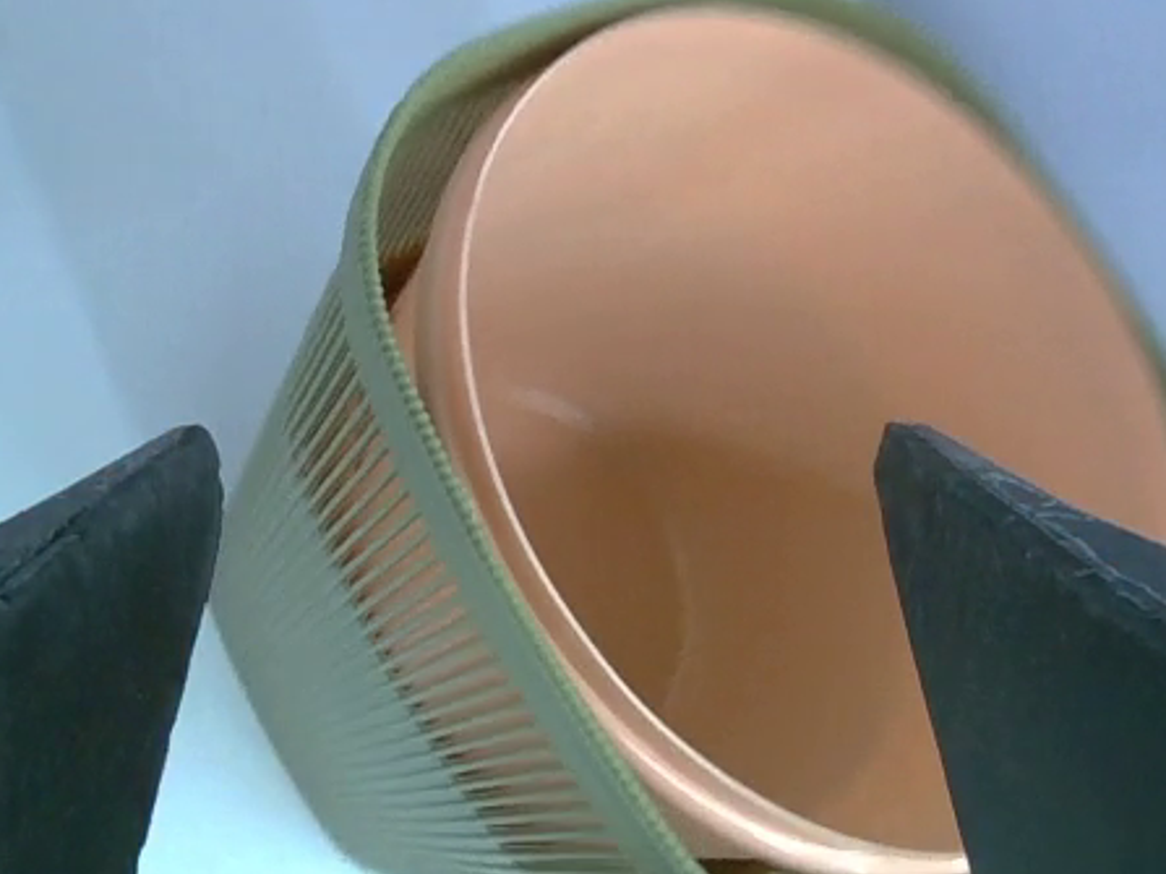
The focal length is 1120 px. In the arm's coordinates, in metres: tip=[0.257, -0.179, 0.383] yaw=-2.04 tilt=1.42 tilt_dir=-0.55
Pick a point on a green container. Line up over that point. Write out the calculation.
Green container: pixel (476, 794)
Going straight down, the gripper lands at: (134, 787)
Gap right in the image ≈ 0.061 m
Gap up in the image ≈ -0.022 m
Image right, in the arm's axes = (cos(yaw), sin(yaw)) = (cos(-2.04), sin(-2.04)) = (-0.452, -0.892)
Image up, in the arm's axes = (-sin(yaw), cos(yaw)) = (0.892, -0.452)
Move = gap right × image right + gap up × image up = 0.061 × (-0.452, -0.892) + (-0.022) × (0.892, -0.452) = (-0.047, -0.044) m
Target = tip + move = (0.257, -0.179) + (-0.047, -0.044) = (0.210, -0.223) m
Length of the move = √((-0.047)² + (-0.044)²) = 0.064 m
Lined up to begin with (within 0.02 m)? 0.064 ≥ 0.02, so no
